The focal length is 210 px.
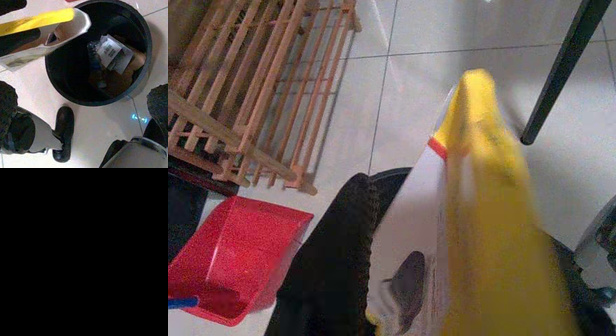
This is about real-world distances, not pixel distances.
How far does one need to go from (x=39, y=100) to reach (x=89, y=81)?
206 mm

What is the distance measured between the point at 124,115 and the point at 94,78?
0.15 m

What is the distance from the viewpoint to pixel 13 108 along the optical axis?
99mm

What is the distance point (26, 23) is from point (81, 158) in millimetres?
565

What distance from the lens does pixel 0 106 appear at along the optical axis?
8.5 centimetres

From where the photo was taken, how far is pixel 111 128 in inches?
26.38

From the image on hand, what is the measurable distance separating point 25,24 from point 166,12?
0.54 metres

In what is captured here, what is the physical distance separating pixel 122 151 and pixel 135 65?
0.42 meters

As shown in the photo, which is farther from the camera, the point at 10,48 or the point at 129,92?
the point at 129,92

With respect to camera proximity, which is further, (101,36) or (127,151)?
(101,36)

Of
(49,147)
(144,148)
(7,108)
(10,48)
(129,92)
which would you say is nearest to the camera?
(7,108)

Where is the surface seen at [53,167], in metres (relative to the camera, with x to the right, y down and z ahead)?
(-0.104, 0.280, 0.727)

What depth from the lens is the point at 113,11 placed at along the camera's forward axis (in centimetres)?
56.6

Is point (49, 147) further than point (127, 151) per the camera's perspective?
Yes

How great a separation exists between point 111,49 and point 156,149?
38.2 cm

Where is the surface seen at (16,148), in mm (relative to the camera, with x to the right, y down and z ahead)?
(-128, 122, 400)

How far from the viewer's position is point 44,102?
2.499 ft

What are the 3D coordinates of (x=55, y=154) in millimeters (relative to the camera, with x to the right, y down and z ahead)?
(-97, 234, 714)

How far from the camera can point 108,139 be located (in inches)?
26.39

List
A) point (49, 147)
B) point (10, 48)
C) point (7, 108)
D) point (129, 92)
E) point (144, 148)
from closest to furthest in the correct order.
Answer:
point (7, 108) < point (10, 48) < point (144, 148) < point (129, 92) < point (49, 147)

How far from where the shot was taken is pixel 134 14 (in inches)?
18.96

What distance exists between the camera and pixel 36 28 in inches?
9.06

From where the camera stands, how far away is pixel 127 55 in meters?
0.63
